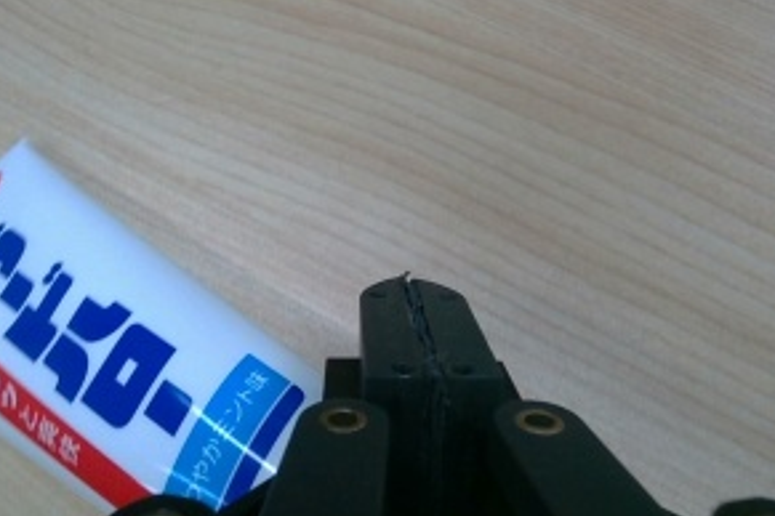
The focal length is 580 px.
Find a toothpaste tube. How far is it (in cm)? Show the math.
Location: (33, 309)
Edges: (17, 444), (163, 261)
Apparent size = √((163 - 17)² + (444 - 261)²) = 234 px
True size ≈ 5.1 cm
Depth = focal length × true size / apparent size = 580 × 5.1 / 234 = 12.6 cm
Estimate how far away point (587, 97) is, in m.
0.160
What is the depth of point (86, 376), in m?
0.124
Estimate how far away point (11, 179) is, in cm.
14.2
